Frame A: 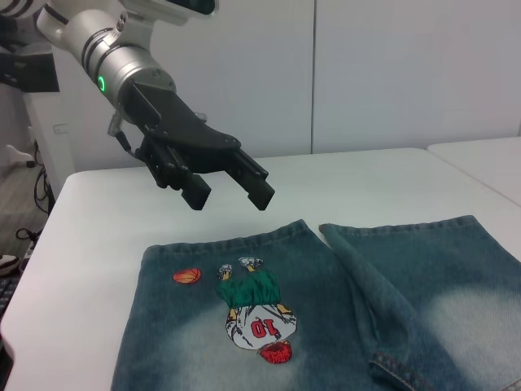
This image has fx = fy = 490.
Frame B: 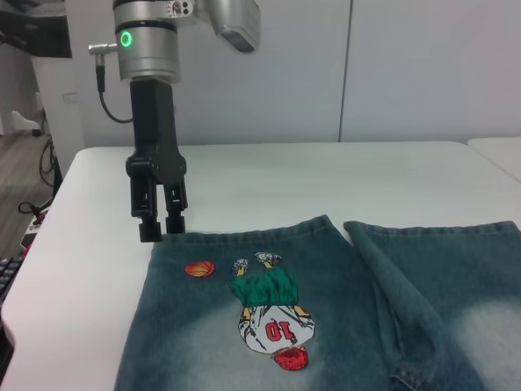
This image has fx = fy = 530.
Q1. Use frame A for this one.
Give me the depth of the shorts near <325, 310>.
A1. About 42.9cm.

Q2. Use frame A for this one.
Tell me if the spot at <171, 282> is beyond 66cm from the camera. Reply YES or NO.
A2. NO.

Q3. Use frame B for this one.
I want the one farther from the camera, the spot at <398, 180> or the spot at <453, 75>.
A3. The spot at <453, 75>.

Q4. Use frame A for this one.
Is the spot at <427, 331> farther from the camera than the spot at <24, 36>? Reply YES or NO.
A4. NO.

